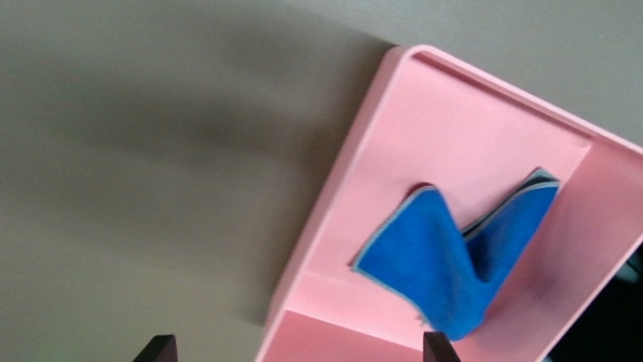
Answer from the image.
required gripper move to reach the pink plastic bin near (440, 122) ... 0.115 m to the right, then 0.092 m up, then 0.228 m forward
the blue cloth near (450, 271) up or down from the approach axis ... down
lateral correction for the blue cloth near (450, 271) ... right
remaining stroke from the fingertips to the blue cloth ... 0.218 m
